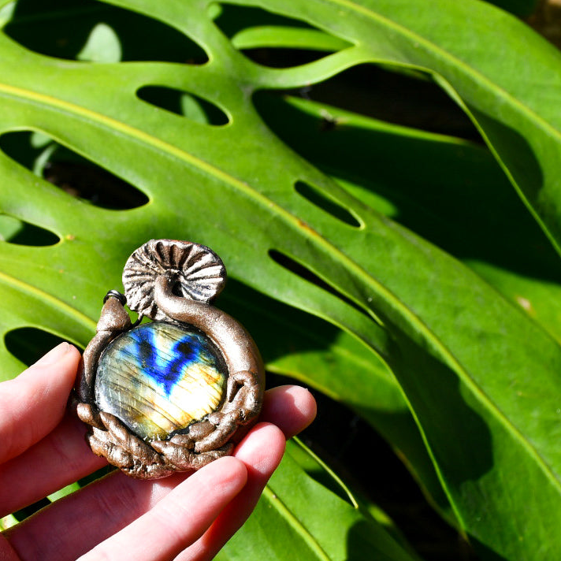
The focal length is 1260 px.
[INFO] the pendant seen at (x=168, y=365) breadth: 45 mm.
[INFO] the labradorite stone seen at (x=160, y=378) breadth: 33 mm.
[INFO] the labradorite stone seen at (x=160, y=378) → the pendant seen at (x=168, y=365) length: 4 mm.
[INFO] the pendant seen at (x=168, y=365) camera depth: 317 mm.
